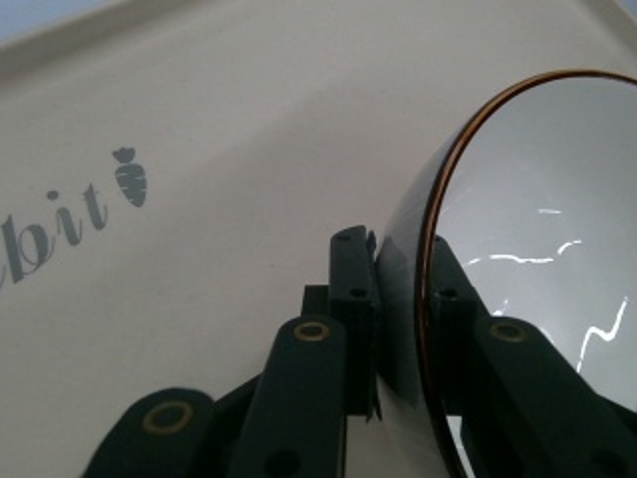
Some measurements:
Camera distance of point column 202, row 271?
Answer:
approx. 5.2 inches
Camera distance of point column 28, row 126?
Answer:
approx. 5.2 inches
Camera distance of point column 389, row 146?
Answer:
approx. 6.5 inches
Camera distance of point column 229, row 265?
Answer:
approx. 5.3 inches
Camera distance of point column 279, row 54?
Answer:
approx. 6.5 inches
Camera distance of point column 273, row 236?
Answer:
approx. 5.6 inches
